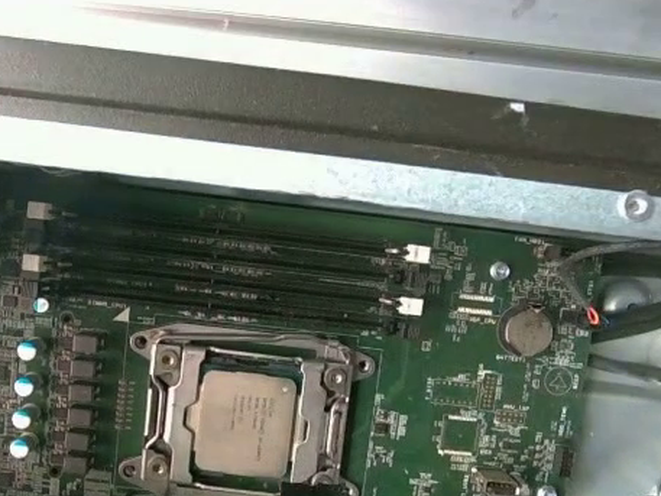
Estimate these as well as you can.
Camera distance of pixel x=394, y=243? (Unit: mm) 243 millimeters
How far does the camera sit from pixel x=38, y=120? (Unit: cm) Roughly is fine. 9 centimeters
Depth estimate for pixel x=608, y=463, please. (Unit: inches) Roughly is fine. 11 inches
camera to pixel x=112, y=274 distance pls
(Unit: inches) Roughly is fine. 9 inches
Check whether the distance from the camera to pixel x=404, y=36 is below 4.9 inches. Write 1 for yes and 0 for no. 0
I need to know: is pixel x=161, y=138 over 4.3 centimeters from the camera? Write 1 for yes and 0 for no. 1
